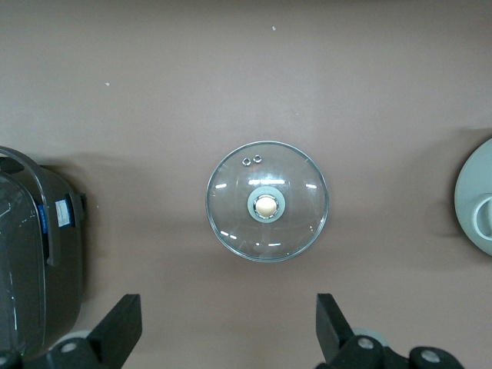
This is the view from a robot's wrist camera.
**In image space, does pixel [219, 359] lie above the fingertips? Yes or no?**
no

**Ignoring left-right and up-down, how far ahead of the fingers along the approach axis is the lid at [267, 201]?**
39.9 cm

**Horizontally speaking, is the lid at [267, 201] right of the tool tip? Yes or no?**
yes

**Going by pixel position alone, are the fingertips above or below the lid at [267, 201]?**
below

